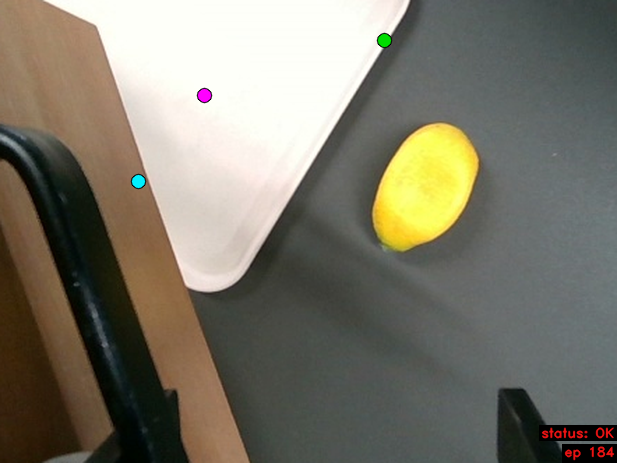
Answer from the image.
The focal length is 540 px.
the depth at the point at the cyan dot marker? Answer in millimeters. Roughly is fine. That's 222 millimetres.
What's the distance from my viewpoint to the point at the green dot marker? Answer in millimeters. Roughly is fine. 347 millimetres from the camera.
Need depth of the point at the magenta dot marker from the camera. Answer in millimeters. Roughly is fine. The camera is 381 millimetres from the point at the magenta dot marker.
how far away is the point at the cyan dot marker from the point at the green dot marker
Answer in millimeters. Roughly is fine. 201 millimetres or so.
